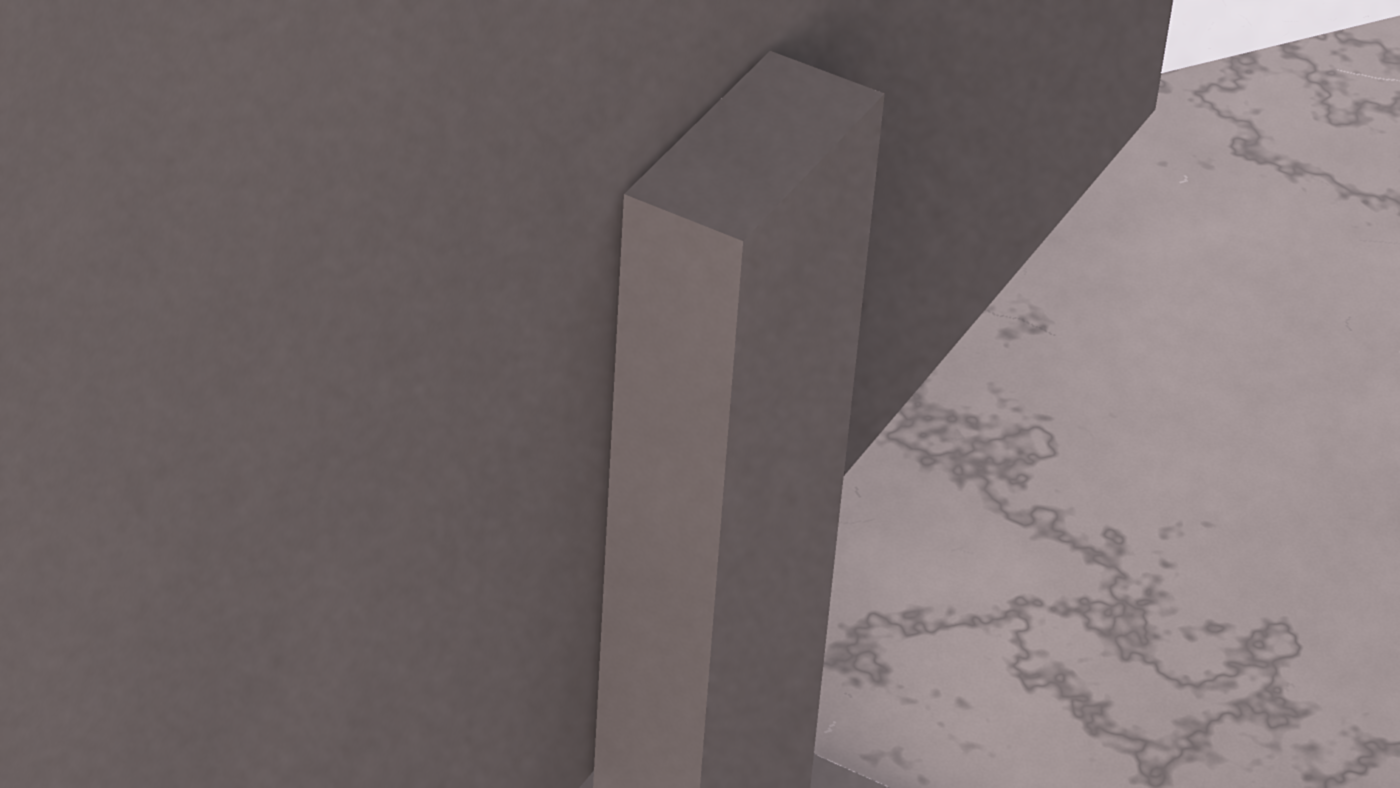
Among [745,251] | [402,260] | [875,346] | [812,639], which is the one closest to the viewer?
[402,260]

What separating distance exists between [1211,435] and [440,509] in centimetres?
45.2

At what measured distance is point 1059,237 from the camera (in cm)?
112.8

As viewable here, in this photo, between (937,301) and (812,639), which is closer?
(812,639)

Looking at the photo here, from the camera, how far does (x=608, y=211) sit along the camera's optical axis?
670mm

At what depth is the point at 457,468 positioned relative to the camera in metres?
0.65

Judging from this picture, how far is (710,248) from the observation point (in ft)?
2.18

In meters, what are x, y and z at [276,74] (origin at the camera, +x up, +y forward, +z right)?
(0.047, 0.542, -0.063)

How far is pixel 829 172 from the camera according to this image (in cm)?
68.7

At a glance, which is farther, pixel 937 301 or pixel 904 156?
pixel 937 301

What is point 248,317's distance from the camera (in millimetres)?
562

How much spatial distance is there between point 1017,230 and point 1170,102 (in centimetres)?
30.4

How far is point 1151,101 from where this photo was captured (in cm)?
95.9

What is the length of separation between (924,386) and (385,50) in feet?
1.69

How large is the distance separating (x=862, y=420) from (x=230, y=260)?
31.4cm

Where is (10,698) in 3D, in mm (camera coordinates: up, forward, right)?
(-45, 540, -102)

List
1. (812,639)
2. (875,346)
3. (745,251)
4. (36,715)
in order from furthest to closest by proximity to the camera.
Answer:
(875,346), (812,639), (745,251), (36,715)

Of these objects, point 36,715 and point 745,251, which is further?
point 745,251

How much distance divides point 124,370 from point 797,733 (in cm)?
29.4

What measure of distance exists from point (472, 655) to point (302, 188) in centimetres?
15.2

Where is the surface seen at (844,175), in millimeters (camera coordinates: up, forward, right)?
(41, 695, 27)

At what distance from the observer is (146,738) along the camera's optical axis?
58.4 cm

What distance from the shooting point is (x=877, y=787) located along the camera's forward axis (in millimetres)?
932
